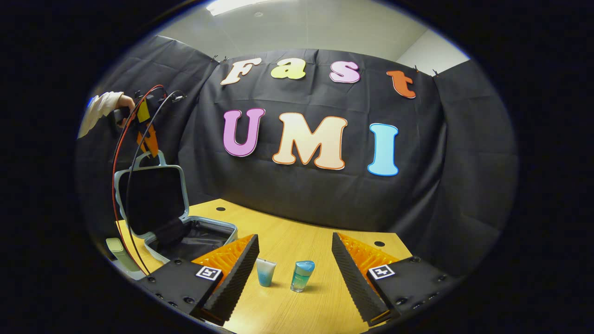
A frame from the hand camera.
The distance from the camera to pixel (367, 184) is 646 mm.
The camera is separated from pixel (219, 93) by 808 mm.
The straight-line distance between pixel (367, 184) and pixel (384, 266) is 644 mm.
